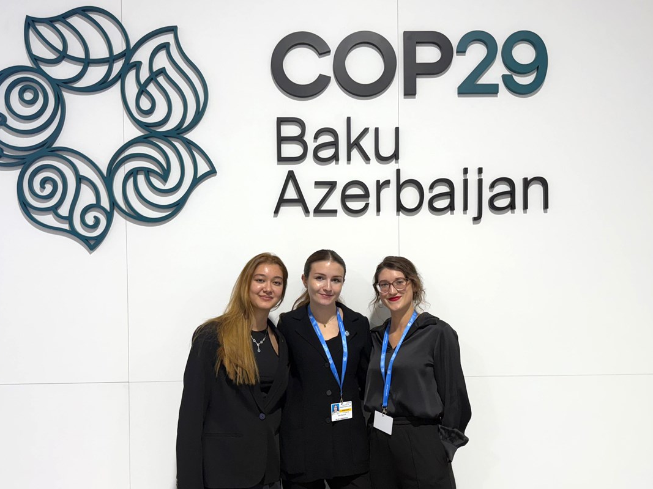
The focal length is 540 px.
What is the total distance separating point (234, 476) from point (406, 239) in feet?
4.96

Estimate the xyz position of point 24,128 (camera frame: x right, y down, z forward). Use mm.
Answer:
(-1668, -641, 2950)

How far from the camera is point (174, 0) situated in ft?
9.76

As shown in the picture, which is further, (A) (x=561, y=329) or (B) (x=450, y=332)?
(A) (x=561, y=329)

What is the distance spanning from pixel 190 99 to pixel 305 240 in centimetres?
101

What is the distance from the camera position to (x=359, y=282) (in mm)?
3039

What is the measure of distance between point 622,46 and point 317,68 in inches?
68.6

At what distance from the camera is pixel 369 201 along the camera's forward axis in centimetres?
304

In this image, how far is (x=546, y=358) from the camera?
10.2 feet

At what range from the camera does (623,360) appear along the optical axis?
3.13 metres

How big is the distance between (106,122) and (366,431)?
215 centimetres

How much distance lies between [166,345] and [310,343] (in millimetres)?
921

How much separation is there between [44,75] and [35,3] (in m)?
0.41

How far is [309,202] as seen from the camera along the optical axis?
119 inches

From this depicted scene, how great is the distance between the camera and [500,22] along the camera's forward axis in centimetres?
308

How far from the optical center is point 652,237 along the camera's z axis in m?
3.14

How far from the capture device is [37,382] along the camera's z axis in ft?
9.71

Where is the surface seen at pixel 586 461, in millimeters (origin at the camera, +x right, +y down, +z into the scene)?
(1477, 1237, 3115)

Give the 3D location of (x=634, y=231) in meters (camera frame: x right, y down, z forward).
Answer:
(1.75, -0.07, 3.13)

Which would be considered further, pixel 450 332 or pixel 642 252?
pixel 642 252
